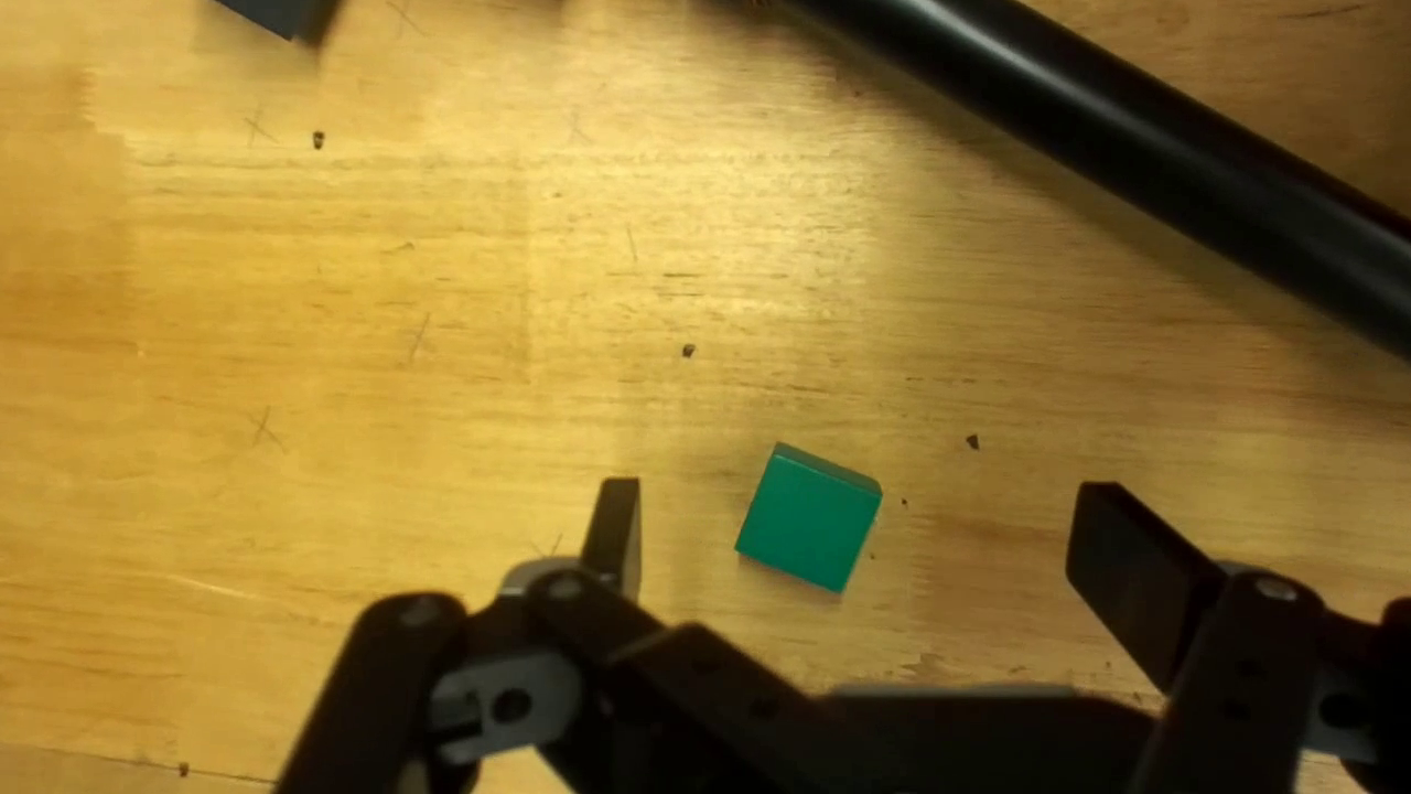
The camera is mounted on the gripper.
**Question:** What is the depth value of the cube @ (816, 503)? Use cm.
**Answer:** About 22 centimeters

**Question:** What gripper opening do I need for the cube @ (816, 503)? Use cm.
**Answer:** About 3 centimeters

